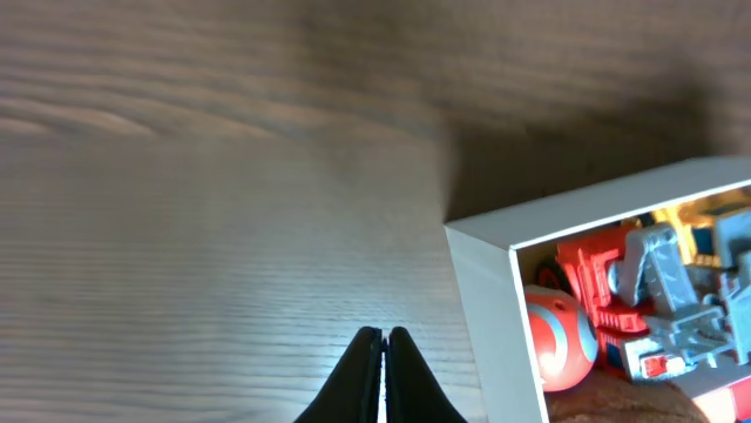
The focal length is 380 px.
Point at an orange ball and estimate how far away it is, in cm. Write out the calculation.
Location: (559, 322)
Edge pixels: (554, 290), (573, 385)
Apparent size = sqrt((573 - 554)^2 + (385 - 290)^2) = 97 px
True size: about 5.0 cm
Distance = focal length * true size / apparent size = 380 * 5.0 / 97 = 19.6 cm
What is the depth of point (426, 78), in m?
0.249
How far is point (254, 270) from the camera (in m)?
0.246
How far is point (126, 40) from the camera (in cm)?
23.0
